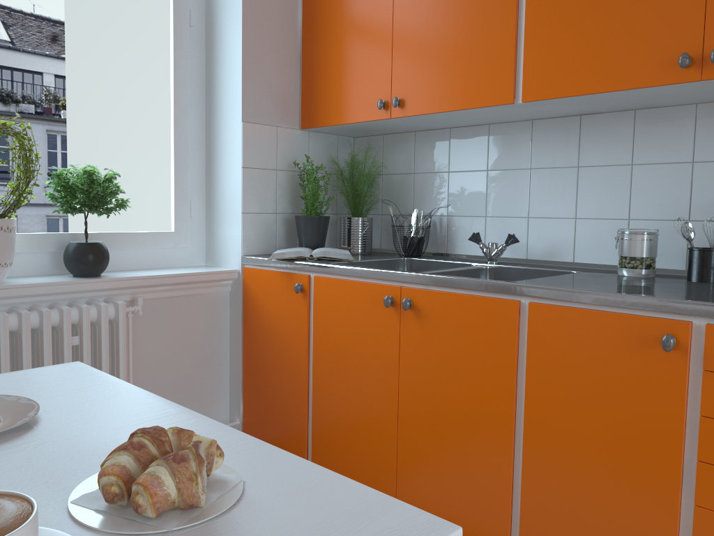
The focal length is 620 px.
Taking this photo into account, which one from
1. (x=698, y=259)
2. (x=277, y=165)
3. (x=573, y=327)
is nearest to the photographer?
(x=573, y=327)

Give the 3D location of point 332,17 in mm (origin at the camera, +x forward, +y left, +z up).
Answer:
(2573, 23, 1015)

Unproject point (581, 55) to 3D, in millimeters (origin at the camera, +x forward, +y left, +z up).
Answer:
(1854, -730, 616)

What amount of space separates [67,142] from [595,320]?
1898 mm

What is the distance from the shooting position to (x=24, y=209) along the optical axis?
2.20 m

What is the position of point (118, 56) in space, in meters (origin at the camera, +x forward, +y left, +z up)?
(2.40, 0.85, 0.79)

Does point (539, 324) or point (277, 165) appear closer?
point (539, 324)

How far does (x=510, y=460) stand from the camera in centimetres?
174

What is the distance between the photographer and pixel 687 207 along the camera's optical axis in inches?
78.6

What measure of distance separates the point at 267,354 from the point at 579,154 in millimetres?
1407

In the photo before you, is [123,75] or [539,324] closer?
[539,324]

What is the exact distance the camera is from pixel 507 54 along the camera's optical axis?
2.02 meters

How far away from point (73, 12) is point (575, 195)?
6.42 feet

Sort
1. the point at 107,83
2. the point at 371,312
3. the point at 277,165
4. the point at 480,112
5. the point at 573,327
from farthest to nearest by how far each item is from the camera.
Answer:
the point at 277,165
the point at 107,83
the point at 480,112
the point at 371,312
the point at 573,327

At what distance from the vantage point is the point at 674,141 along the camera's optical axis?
79.2 inches

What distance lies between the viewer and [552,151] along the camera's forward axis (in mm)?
2305

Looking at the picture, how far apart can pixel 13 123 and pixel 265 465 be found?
5.88 feet

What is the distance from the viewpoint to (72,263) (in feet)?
7.10

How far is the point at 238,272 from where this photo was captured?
2593 millimetres

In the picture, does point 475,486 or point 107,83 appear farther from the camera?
point 107,83

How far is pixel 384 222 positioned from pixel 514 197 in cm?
68

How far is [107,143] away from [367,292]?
1183mm

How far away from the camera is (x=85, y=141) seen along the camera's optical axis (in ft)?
7.66
